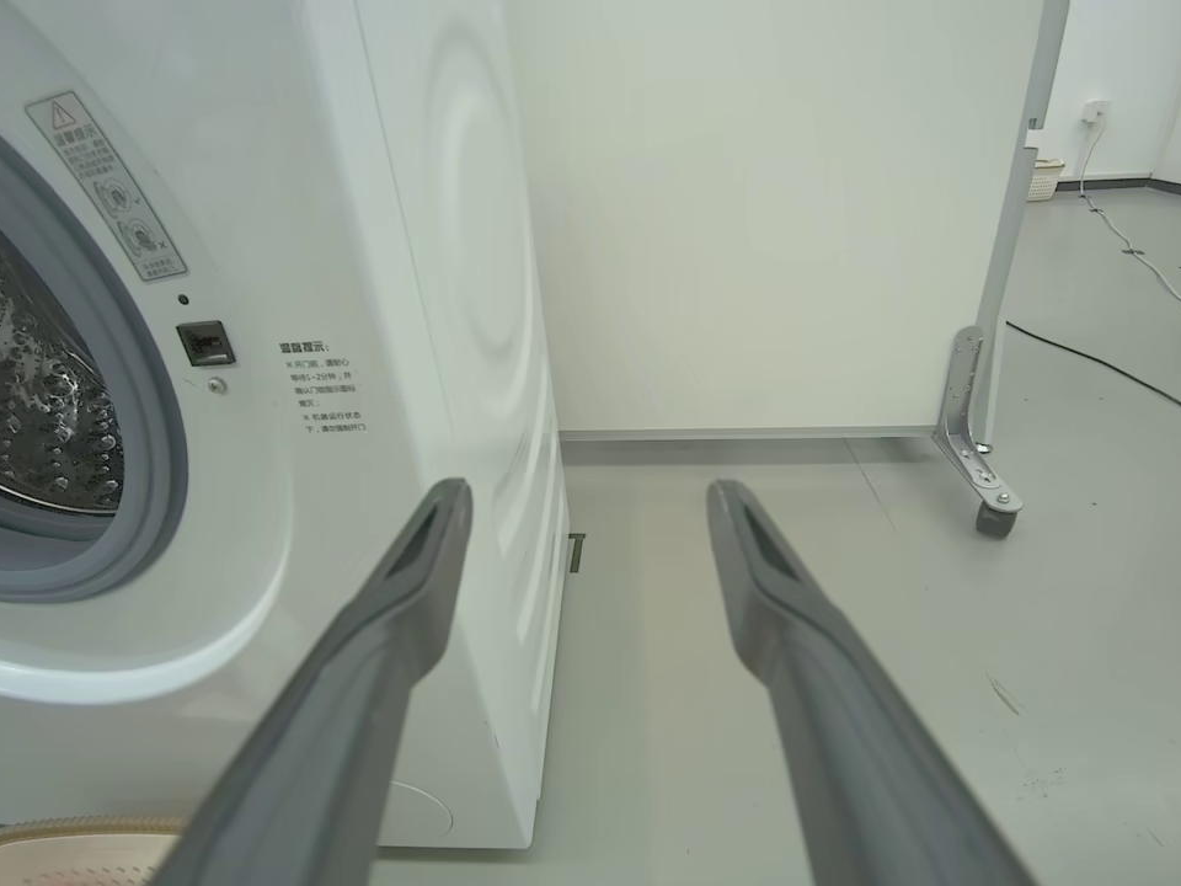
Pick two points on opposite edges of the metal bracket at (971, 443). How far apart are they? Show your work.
Physical size: about 22.7 cm
Endpoints: (951, 352), (984, 503)
Apparent size = sqrt((984 - 951)^2 + (503 - 352)^2) = 155 px
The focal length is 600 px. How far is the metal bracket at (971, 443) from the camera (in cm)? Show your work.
Distance = focal length * physical size / apparent size = 600 * 22.7 / 155 = 87.9 cm
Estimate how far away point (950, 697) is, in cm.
61.7
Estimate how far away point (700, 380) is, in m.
0.93
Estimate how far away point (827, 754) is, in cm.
6.3
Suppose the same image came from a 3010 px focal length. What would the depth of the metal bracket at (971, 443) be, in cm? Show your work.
Distance = focal length * physical size / apparent size = 3010 * 22.7 / 155 = 440.8 cm
